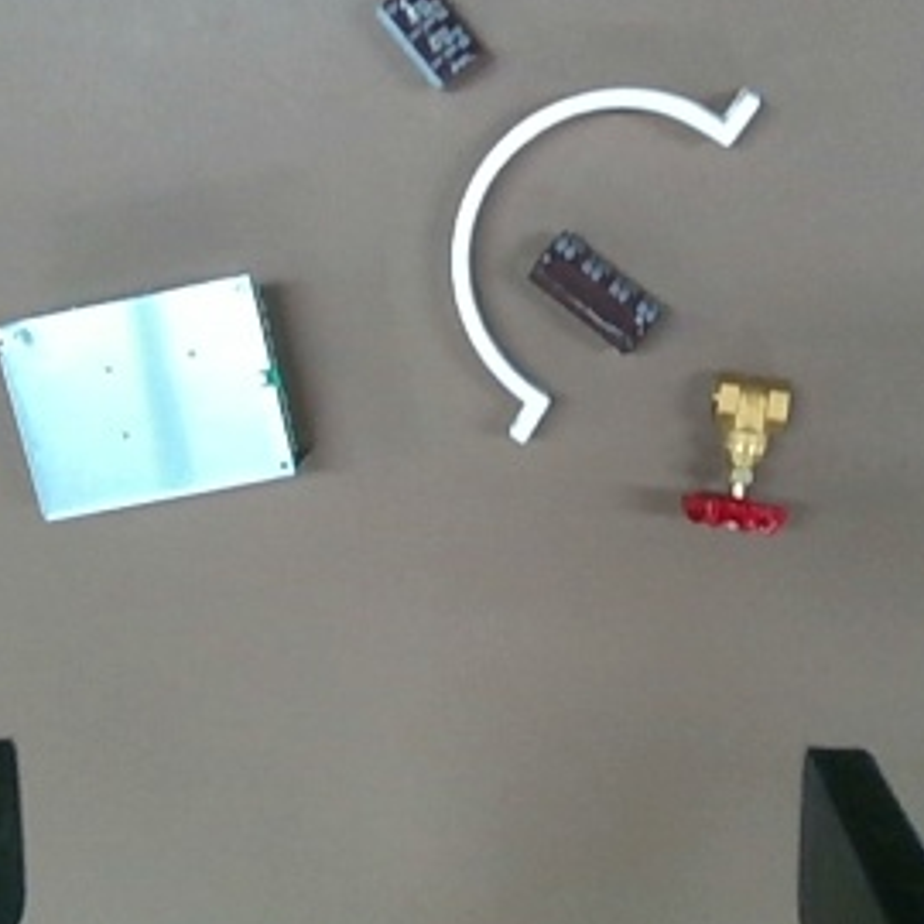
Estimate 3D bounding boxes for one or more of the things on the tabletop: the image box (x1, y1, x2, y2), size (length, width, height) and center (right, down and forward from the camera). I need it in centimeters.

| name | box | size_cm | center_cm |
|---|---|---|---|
| white curved plastic part | [452, 86, 763, 445] | [19.4, 9.3, 2.1] | [4.7, -11.5, 62.7] |

